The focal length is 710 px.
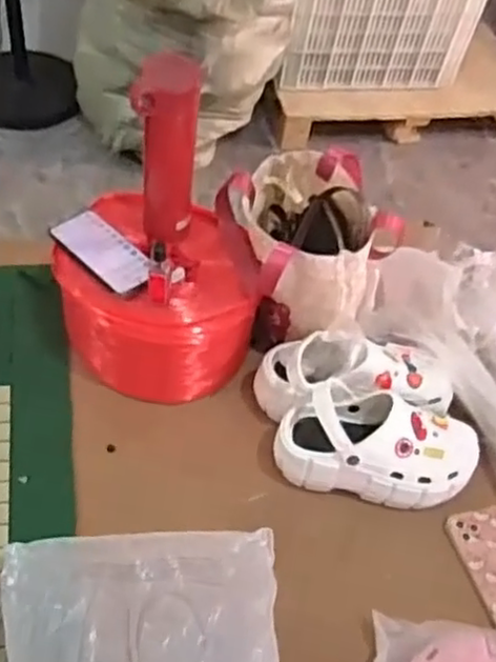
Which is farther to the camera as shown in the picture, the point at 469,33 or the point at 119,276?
the point at 469,33

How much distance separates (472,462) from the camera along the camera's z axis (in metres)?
0.867

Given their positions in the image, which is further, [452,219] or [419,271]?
[452,219]

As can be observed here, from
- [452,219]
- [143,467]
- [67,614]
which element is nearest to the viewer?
[67,614]

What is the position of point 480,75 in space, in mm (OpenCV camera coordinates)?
(661, -702, 2338)

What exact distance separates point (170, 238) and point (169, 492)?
1.092 feet

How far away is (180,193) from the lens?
94.8cm

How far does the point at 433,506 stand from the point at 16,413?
1.787ft

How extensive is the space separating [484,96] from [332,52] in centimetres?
48.0

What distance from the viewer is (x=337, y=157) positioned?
38.74 inches

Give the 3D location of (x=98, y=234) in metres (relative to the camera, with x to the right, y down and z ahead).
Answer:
(-0.195, -0.117, 0.945)

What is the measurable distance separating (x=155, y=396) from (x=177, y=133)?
1.081 feet

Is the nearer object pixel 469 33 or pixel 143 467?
pixel 143 467

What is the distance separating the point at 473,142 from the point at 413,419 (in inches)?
68.86

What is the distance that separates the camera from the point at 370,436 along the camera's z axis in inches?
32.90

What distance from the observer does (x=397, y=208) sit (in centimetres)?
218.5

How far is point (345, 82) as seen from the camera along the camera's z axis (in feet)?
7.476

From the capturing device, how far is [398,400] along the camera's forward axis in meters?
0.852

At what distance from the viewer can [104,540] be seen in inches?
29.52

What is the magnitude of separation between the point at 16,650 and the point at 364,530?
0.446 meters

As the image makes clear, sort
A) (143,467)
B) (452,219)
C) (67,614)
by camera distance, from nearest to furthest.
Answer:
(67,614), (143,467), (452,219)

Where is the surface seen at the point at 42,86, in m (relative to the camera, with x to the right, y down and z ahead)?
(-0.654, -0.736, 2.399)

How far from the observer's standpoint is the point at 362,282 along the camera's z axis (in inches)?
35.98
